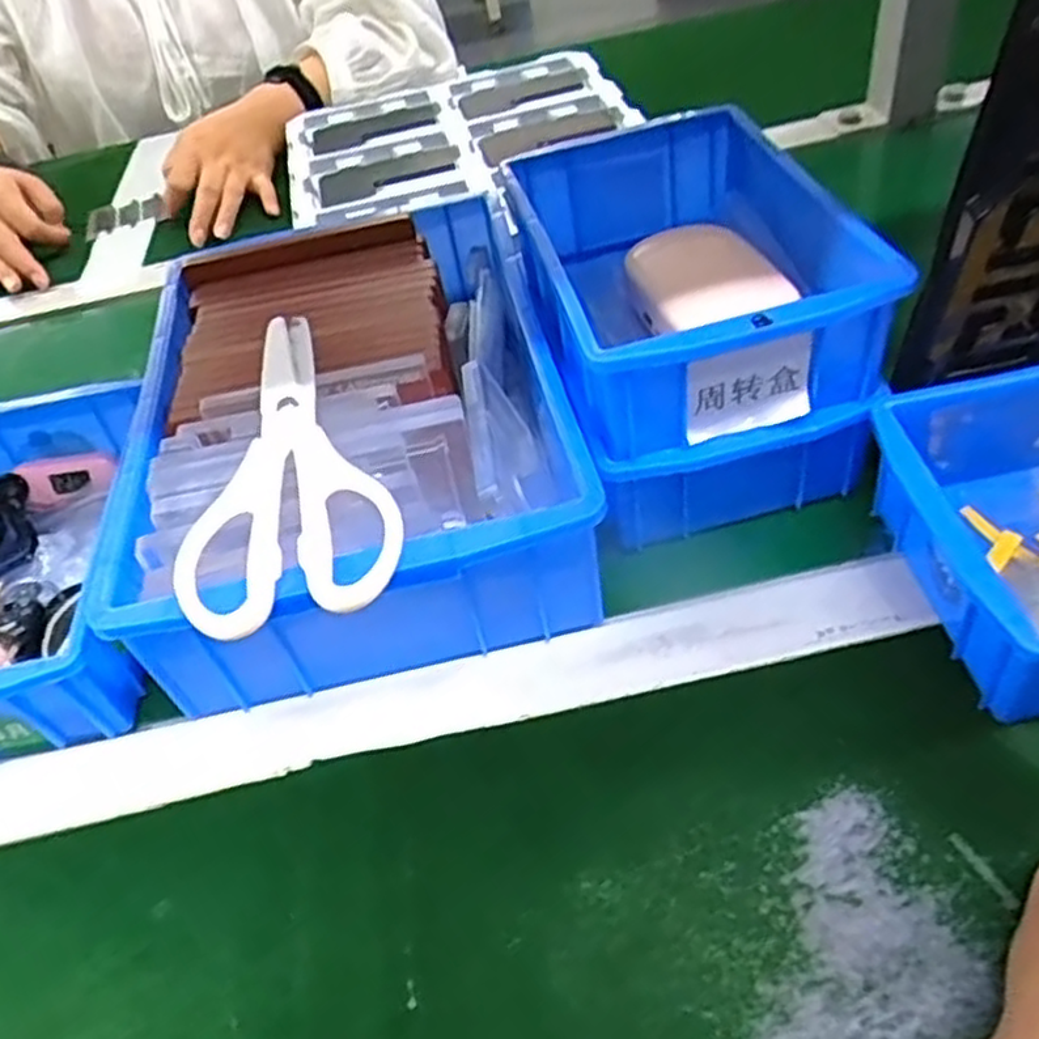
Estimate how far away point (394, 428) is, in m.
0.394
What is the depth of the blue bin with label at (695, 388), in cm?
43.4
